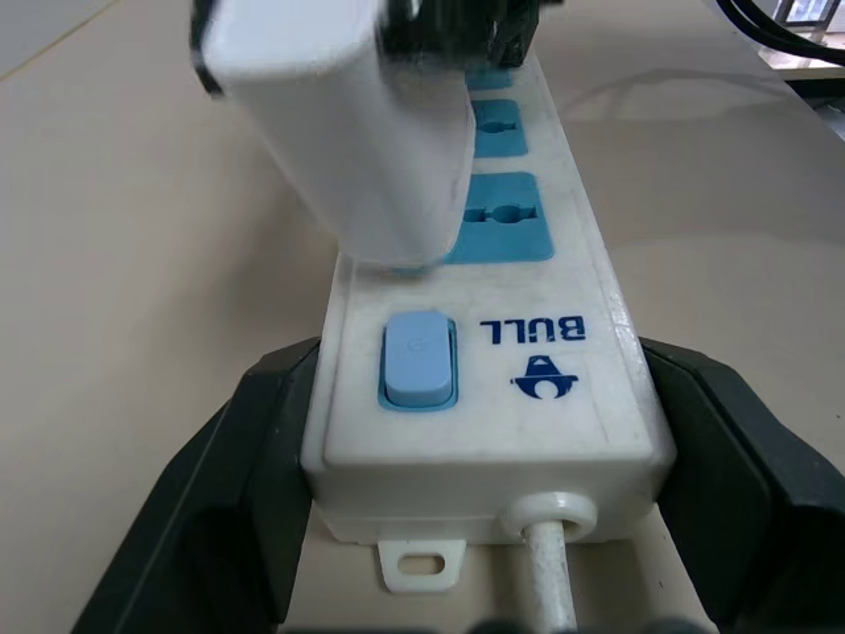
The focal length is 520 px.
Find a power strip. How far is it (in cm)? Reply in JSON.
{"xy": [552, 432], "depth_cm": 7.6}
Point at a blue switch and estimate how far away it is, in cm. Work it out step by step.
Pixel: (417, 346)
Edges: (383, 359), (452, 359)
Span in the image = 452 - 383 = 69 px
Actual span ≈ 1.1 cm
Distance = focal length · actual span / span in the image = 520 · 1.1 / 69 = 8.3 cm
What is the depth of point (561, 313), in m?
0.09
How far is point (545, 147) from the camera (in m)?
0.13
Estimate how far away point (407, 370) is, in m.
0.08
